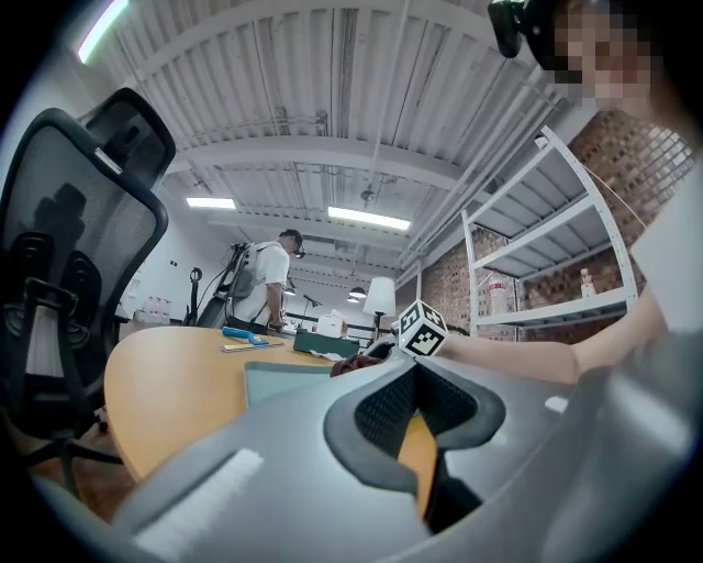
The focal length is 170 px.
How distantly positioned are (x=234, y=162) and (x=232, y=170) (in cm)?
78.2

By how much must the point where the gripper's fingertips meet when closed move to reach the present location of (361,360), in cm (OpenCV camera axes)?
(0.5, 11.1, 20.9)

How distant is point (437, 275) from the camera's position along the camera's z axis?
2.901m

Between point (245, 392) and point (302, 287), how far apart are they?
4673mm

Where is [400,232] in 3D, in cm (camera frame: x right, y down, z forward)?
(90.9, -94.9, 323.6)

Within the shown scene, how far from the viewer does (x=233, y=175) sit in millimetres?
2322

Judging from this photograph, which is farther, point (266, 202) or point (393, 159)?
point (266, 202)

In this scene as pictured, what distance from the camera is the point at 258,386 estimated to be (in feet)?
0.672

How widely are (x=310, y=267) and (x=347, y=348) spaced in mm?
4300

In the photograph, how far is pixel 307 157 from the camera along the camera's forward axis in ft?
5.457

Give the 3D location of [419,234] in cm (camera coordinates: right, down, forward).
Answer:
(111.1, -78.0, 274.9)

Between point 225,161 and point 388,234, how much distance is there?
3.090 metres

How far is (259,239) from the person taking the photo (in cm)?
426.6

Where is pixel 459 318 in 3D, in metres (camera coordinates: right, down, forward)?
(1.446, 0.542, 2.057)

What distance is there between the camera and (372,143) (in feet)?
5.392

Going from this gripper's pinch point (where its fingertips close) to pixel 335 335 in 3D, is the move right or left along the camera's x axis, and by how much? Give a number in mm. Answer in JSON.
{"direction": "left", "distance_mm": 79}

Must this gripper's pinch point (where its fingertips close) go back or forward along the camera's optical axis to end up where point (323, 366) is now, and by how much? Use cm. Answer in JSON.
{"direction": "forward", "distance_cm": 25.7}

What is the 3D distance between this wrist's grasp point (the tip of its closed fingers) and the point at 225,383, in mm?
230

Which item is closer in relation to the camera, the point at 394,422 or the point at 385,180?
the point at 394,422

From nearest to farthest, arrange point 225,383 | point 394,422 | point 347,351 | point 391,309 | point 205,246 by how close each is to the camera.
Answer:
point 394,422 → point 225,383 → point 347,351 → point 391,309 → point 205,246

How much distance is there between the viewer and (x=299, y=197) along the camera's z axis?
110.02 inches

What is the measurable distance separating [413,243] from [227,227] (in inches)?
191.96

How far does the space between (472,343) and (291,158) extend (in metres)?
2.342

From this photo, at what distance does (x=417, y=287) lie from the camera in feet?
11.315

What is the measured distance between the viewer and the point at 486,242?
66.98 inches

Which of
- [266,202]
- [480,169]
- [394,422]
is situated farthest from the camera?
[266,202]

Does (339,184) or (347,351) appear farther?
(339,184)
